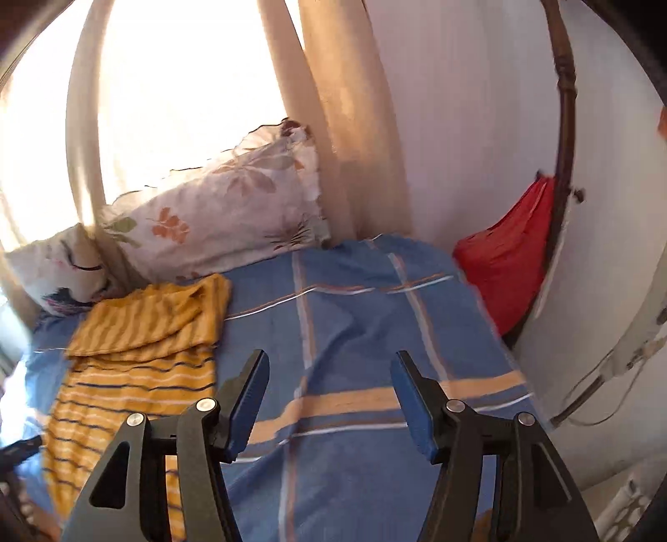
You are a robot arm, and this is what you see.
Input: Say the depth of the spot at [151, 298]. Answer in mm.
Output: 449 millimeters.
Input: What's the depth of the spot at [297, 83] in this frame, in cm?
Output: 37.0 centimeters.
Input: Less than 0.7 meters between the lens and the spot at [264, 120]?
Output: Yes.
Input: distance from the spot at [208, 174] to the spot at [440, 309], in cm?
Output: 48.2 centimeters.
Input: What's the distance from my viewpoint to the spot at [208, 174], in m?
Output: 0.419 meters.
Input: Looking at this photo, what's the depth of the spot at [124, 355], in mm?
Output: 355 millimeters.
